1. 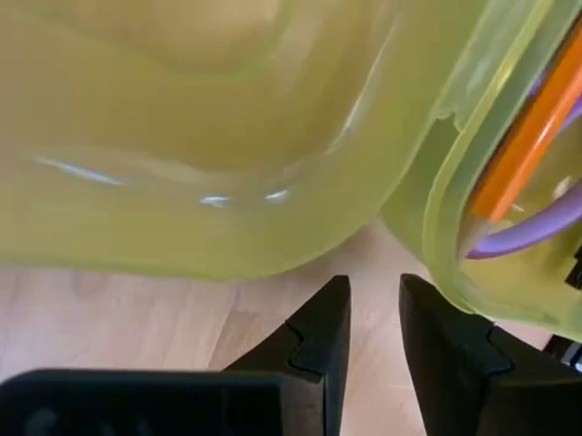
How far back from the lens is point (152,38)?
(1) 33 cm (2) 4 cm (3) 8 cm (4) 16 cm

(3)

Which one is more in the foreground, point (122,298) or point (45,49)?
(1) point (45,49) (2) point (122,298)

(1)

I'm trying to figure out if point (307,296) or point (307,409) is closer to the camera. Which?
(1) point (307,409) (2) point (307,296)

(1)

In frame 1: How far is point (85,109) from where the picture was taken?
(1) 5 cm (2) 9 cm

(2)

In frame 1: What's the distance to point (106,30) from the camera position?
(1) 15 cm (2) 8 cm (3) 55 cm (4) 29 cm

(2)

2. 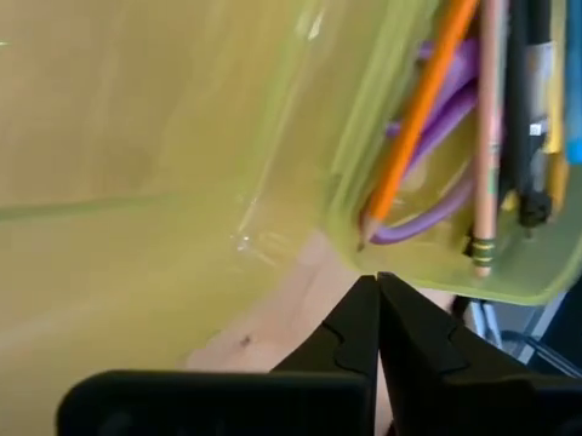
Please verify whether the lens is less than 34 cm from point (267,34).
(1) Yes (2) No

(1)

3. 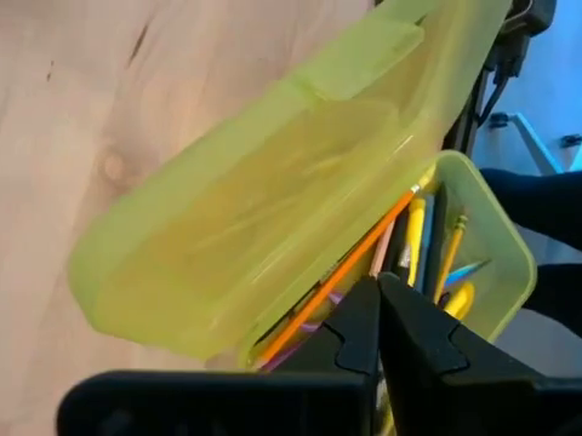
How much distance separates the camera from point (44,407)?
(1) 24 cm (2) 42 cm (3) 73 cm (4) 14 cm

(1)

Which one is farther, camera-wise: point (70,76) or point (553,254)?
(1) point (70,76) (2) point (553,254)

(2)

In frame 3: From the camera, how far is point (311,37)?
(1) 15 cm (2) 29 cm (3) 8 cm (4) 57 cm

(2)

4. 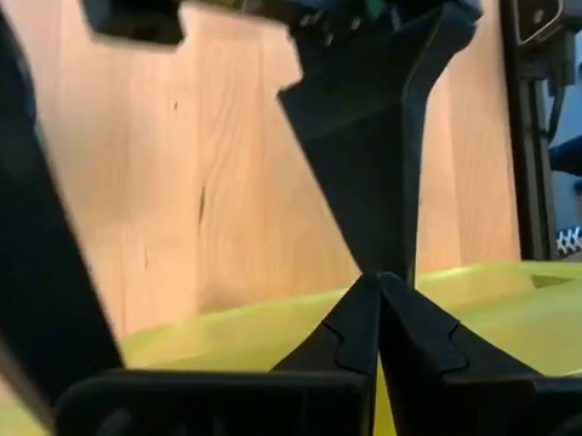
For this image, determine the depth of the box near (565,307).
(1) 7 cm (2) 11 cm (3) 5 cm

(2)

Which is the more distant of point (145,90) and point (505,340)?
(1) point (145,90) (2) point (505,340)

(1)

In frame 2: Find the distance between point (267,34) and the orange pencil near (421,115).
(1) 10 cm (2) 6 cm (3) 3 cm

(2)

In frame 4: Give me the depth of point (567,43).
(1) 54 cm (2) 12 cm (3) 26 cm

(3)

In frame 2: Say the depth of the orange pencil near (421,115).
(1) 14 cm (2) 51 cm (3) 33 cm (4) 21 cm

(1)

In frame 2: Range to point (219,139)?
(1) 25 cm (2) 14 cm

(2)

